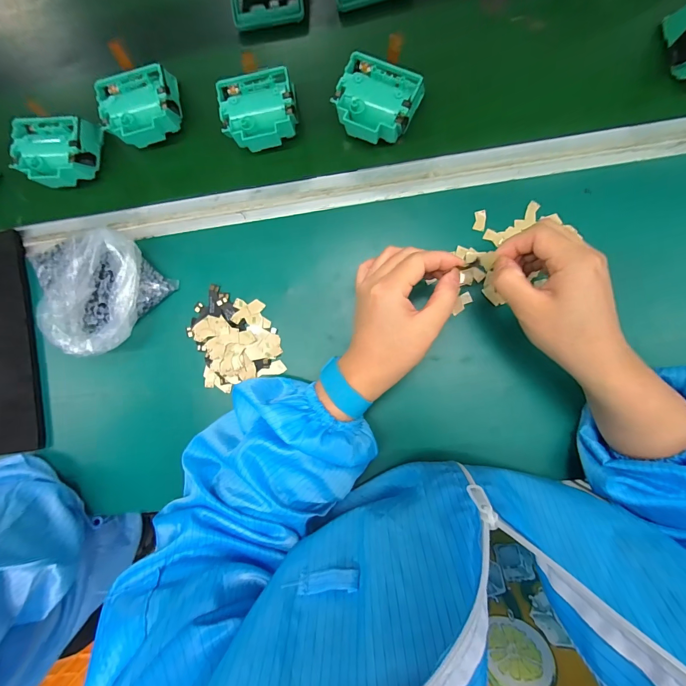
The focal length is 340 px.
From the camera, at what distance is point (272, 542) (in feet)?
0.94

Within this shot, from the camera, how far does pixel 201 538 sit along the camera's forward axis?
263 millimetres

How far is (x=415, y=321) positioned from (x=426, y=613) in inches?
7.26

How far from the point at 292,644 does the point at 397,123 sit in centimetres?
41.1

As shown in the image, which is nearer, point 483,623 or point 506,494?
point 483,623

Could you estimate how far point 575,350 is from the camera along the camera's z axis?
260 mm

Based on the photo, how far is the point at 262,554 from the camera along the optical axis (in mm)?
277

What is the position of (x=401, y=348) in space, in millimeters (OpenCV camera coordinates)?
(47, 5, 275)

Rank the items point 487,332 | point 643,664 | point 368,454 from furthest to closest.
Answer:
point 487,332 → point 368,454 → point 643,664

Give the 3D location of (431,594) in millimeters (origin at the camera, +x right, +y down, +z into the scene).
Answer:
(50, 144, 196)

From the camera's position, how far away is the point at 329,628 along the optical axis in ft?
0.66

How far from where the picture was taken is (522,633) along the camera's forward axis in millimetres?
204

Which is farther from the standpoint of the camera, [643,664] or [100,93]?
[100,93]

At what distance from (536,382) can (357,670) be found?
277 mm

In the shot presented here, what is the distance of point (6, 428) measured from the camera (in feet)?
1.24

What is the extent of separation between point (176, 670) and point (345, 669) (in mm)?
94

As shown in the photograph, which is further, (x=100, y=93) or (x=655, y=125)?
(x=100, y=93)

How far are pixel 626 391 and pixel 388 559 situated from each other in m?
0.21

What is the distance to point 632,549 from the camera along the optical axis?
227 millimetres

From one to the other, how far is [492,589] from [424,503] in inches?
2.62

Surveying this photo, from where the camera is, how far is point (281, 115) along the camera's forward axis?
0.34m

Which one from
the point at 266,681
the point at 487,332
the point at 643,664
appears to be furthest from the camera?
the point at 487,332

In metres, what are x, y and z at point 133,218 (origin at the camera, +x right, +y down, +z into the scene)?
(-0.239, -0.142, 0.392)
